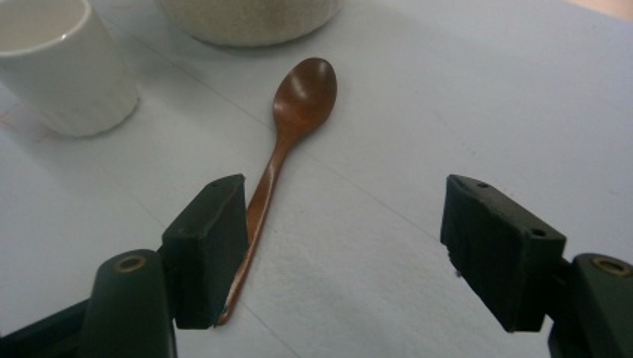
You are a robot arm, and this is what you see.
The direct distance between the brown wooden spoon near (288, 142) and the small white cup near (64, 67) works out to 0.129 m.
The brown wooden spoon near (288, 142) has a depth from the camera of 0.207 m.
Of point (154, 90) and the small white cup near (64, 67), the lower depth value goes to the small white cup near (64, 67).
